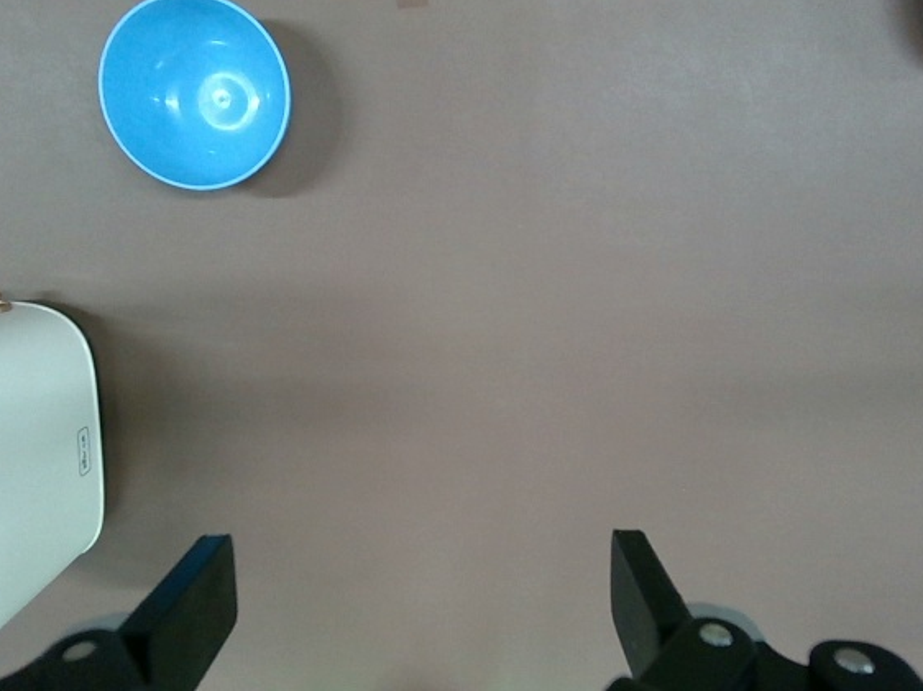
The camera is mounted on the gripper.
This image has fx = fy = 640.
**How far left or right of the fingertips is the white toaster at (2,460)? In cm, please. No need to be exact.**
31 centimetres left

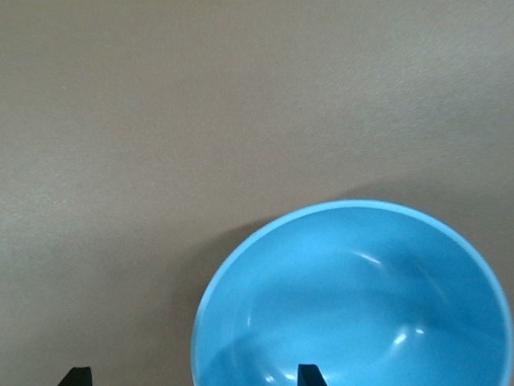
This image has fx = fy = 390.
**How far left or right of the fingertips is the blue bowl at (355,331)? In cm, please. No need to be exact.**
8 centimetres right

